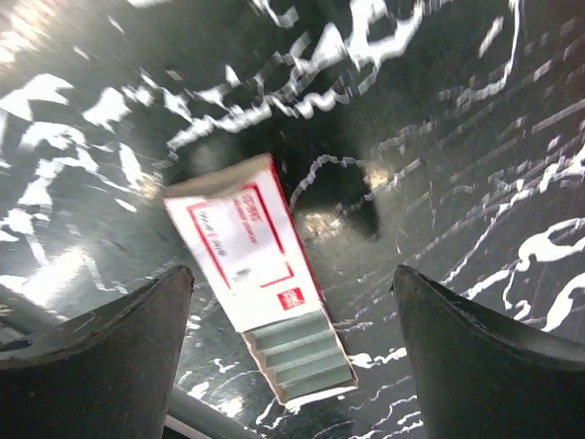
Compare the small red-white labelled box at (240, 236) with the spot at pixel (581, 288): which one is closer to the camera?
The small red-white labelled box at (240, 236).
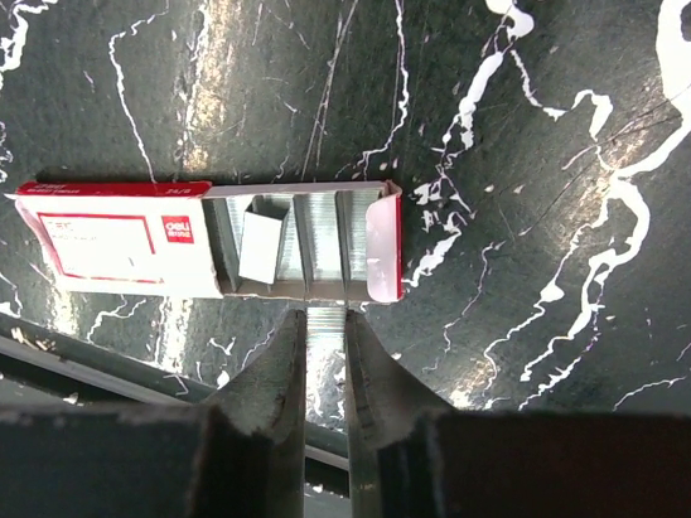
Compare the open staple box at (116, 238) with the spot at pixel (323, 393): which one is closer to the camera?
The open staple box at (116, 238).
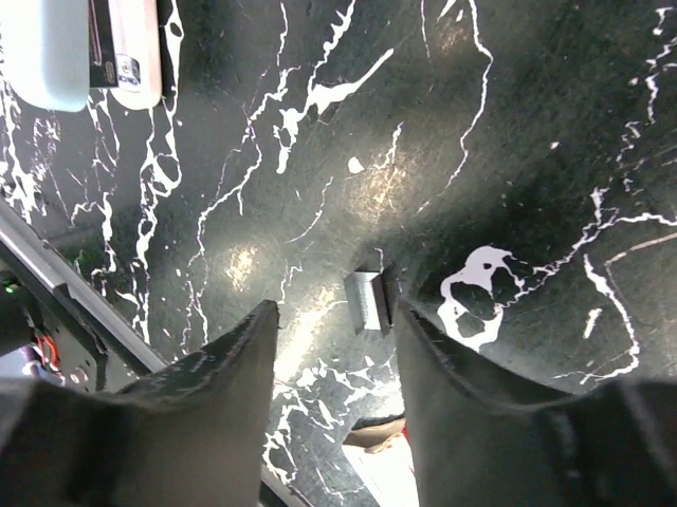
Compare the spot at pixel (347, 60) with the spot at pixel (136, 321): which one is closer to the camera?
The spot at pixel (347, 60).
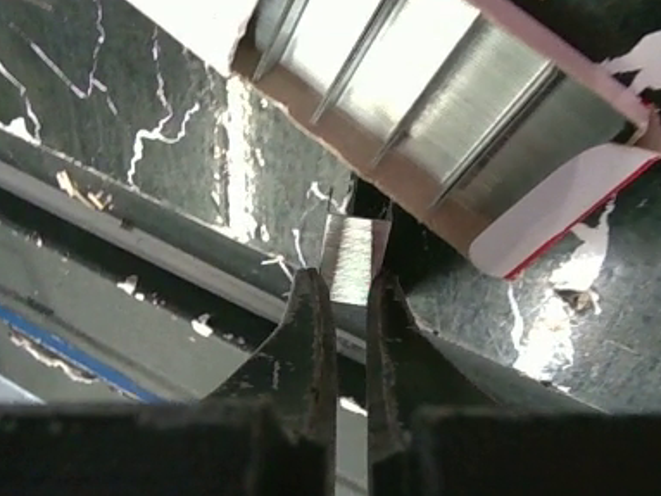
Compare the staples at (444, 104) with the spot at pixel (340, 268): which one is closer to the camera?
The staples at (444, 104).
